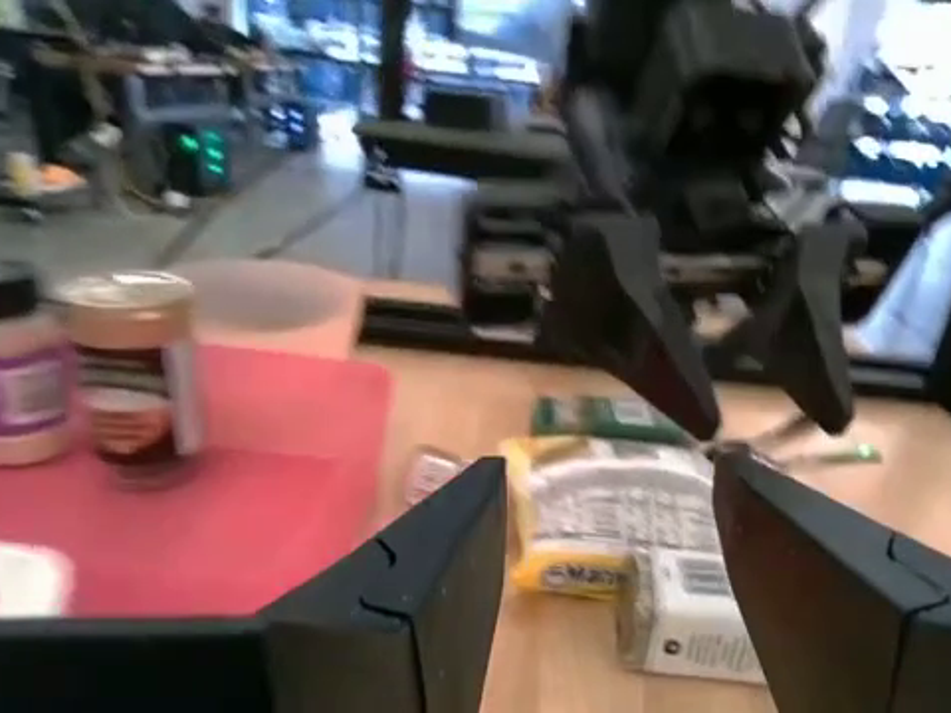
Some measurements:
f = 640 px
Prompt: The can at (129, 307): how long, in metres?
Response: around 0.120 m

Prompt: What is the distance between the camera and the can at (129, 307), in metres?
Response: around 0.322 m

